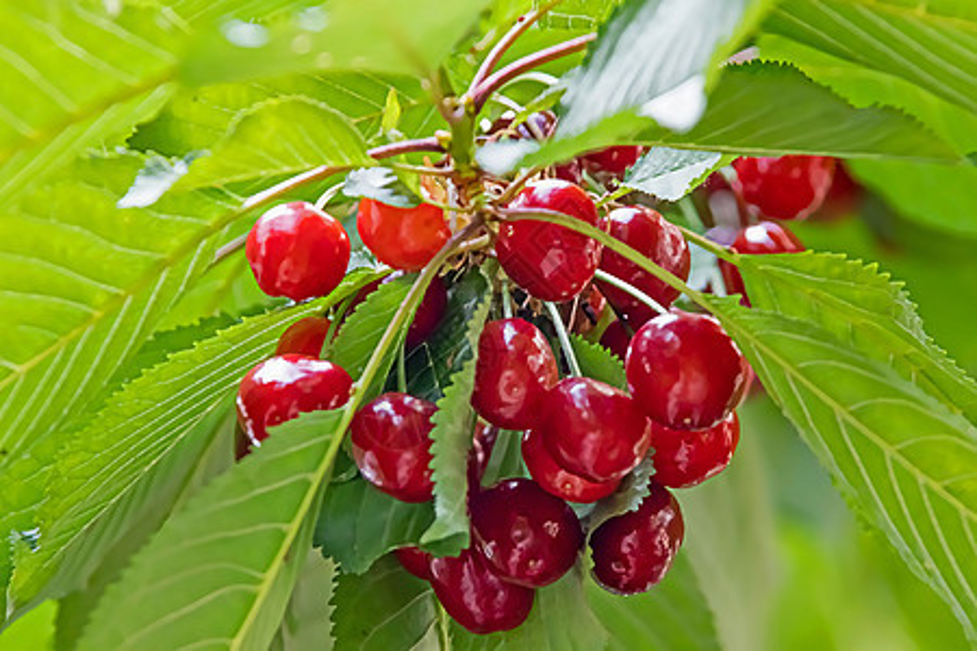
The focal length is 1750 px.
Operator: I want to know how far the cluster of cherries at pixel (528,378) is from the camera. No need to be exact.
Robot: 33 centimetres.
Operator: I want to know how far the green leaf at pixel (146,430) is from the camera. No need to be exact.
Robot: 36 centimetres.
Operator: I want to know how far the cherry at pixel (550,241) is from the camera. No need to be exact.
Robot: 33 centimetres.
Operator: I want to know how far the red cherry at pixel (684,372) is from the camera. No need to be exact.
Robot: 32 centimetres.
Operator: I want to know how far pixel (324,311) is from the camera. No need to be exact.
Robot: 37 centimetres.
